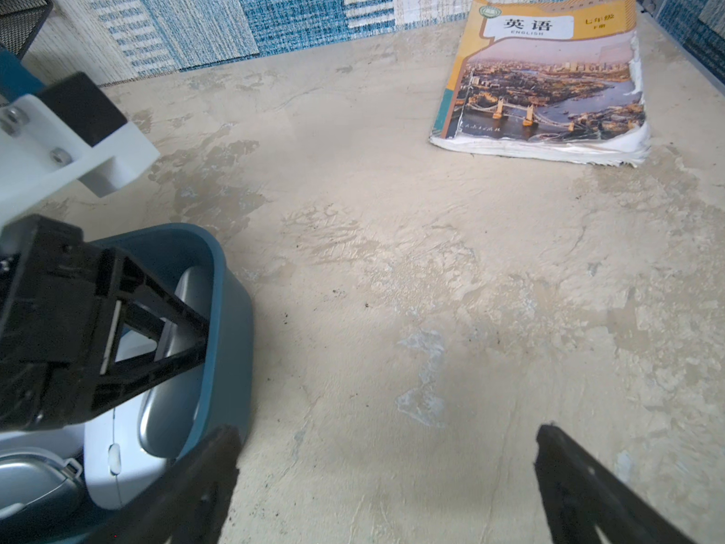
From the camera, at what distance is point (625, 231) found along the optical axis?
22.4cm

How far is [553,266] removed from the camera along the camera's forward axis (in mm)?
223

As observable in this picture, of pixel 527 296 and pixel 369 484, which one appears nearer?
pixel 369 484

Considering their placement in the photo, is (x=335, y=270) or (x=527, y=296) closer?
(x=527, y=296)

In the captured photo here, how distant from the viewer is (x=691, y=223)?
0.217 metres

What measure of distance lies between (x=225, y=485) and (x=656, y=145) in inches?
15.01

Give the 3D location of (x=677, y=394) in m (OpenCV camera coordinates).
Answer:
(0.189, 0.069, 0.171)

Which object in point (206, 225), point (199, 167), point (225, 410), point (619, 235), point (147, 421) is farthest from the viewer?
point (199, 167)

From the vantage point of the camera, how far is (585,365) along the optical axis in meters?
0.188

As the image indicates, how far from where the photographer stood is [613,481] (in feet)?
0.217

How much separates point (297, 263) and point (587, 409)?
0.753 ft

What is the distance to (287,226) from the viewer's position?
0.965ft

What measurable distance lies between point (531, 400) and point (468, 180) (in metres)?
0.179

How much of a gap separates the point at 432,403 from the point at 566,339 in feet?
0.325

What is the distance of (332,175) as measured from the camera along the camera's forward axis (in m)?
0.316

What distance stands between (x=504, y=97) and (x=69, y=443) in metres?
0.435

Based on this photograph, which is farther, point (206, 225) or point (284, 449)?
point (206, 225)

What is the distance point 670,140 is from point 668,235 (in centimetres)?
10.4

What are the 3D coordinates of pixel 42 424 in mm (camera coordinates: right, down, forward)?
(-121, 54, 129)

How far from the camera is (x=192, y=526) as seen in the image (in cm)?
8.5

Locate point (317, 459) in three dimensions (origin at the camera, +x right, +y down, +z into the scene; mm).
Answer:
(-27, 108, 196)

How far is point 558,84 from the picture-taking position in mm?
298

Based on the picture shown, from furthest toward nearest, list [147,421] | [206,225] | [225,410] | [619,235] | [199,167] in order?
[199,167] → [206,225] → [619,235] → [147,421] → [225,410]
